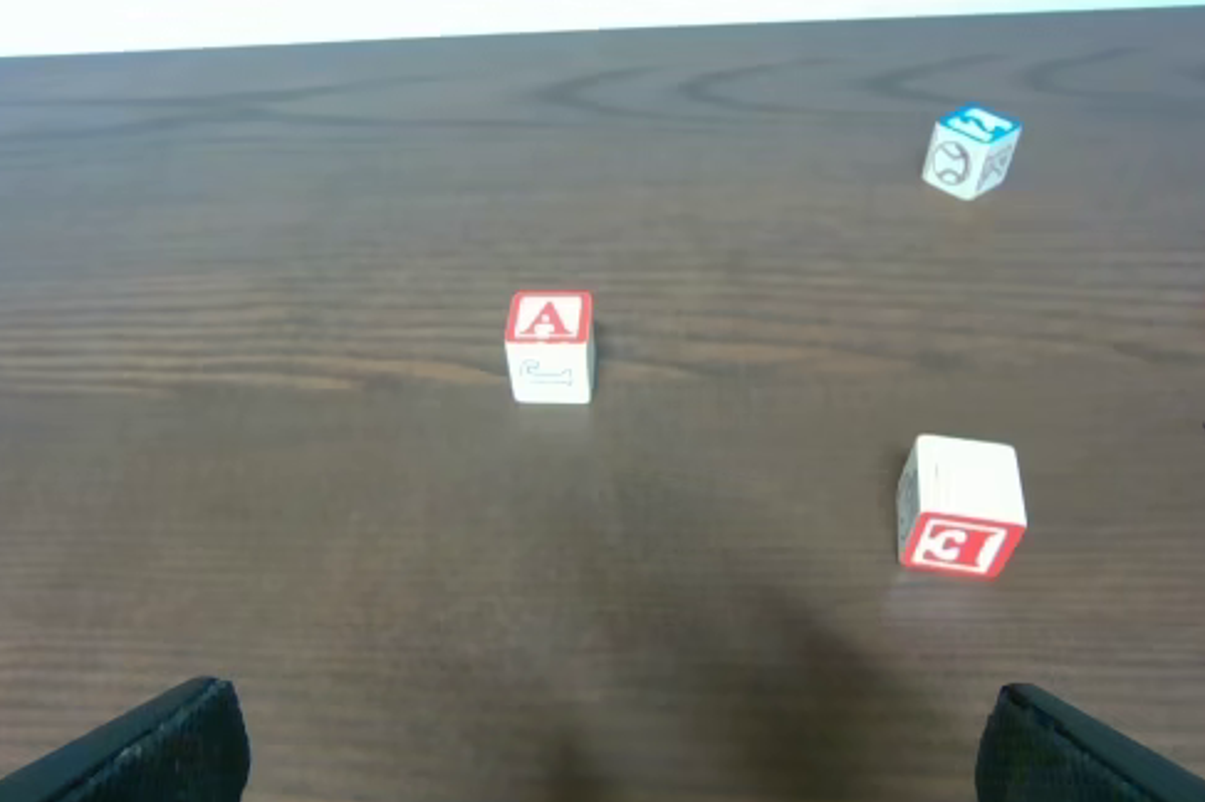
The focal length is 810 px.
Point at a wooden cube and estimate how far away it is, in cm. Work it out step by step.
Pixel: (958, 491)
Edges: (954, 572), (970, 441)
Size in pixels = sqrt((970 - 954)^2 + (572 - 441)^2) = 132 px
Physical size ≈ 4.0 cm
Distance = focal length * physical size / size in pixels = 810 * 4.0 / 132 = 24.5 cm
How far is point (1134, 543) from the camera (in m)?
0.258
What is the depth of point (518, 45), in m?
0.539
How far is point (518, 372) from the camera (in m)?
0.297
